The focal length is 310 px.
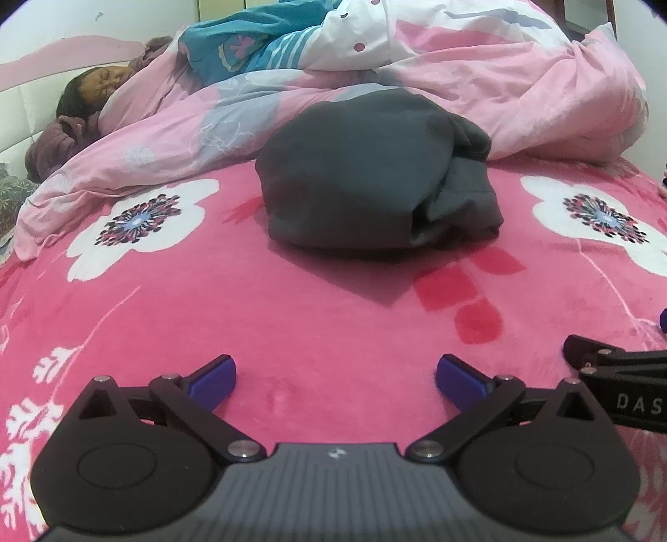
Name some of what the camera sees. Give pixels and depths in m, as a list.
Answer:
- garment [375,175]: 0.178 m
- teal cloth [234,54]: 0.521 m
- pale pink quilt [500,84]: 0.387 m
- blanket [292,317]: 0.190 m

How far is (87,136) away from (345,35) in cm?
67.9

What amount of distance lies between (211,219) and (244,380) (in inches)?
8.85

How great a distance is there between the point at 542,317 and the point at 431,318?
79 mm

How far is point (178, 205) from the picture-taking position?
0.362m

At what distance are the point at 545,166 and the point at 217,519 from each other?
1.910 ft

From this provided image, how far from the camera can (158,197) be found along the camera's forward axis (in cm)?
38.6

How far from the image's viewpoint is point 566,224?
10.70 inches

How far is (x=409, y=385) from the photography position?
14.4 centimetres

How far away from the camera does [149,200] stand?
0.389m

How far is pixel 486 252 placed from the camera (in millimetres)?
237

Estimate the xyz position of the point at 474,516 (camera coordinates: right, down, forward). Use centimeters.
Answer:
(2.4, 4.0, 3.9)

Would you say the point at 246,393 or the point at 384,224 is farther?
the point at 384,224

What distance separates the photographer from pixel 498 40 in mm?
408

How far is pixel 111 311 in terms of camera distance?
0.198 m

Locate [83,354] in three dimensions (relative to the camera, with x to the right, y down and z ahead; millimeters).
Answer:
(-176, 49, 160)

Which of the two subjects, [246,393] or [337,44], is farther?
[337,44]

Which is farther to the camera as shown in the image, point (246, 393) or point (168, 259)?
point (168, 259)
